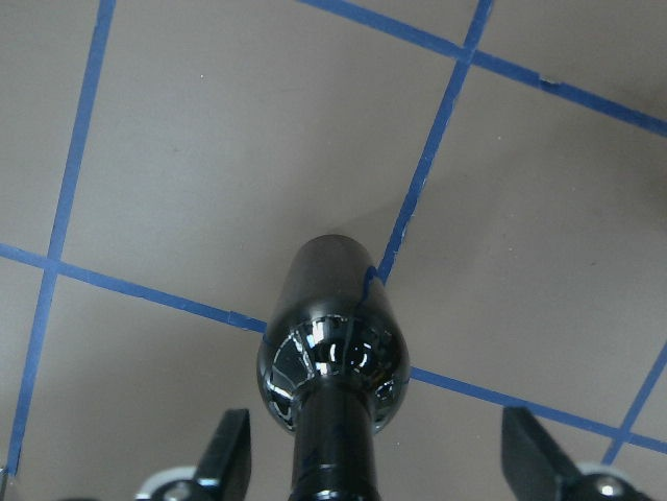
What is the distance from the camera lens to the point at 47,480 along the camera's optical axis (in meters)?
0.413

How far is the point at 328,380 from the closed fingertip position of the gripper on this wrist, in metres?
0.038

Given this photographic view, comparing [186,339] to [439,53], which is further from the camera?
[186,339]

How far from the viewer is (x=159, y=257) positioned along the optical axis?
1.204ft

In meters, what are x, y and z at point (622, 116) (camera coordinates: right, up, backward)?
(0.206, 0.096, -0.348)

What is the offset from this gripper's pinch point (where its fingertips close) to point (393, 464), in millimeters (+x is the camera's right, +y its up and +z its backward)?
(36, -127, -255)

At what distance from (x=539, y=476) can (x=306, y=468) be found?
0.067m

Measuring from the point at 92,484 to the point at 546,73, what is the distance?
492 millimetres

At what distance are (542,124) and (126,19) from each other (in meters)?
0.299

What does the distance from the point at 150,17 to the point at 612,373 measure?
0.445 m

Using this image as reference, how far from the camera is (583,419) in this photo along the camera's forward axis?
408mm

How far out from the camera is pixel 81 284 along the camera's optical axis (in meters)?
0.371

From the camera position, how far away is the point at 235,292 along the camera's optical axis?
375 mm

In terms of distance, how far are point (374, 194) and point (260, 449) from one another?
0.773 ft

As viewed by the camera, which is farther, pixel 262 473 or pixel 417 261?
pixel 262 473

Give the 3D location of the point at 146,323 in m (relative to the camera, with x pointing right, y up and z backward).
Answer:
(-0.151, -0.058, -0.380)

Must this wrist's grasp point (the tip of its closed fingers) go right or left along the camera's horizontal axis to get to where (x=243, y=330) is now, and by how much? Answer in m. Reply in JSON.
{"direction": "left", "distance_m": 0.087}

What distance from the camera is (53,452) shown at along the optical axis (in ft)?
1.335

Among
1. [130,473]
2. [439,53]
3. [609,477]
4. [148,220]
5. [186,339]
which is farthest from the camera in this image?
[130,473]

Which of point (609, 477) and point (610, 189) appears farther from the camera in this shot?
point (610, 189)

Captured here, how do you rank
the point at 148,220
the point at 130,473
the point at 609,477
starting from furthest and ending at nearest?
1. the point at 130,473
2. the point at 148,220
3. the point at 609,477

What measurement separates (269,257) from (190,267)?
0.061m

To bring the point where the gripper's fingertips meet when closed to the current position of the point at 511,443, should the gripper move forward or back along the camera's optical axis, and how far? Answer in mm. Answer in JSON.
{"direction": "back", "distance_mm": 19}

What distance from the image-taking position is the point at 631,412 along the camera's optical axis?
1.338 feet

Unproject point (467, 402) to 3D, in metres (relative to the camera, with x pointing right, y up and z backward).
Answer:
(0.108, -0.127, -0.402)

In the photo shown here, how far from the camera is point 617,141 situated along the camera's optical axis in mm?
352

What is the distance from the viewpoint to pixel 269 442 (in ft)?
1.338
